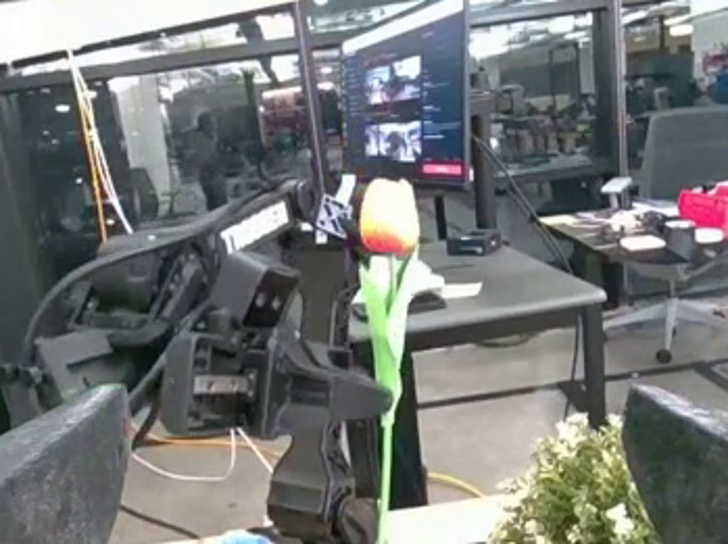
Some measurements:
I need the distance between the fingertips and the orange bloom. A rough figure will do. Tell me briefly.
Around 29 centimetres to the orange bloom.

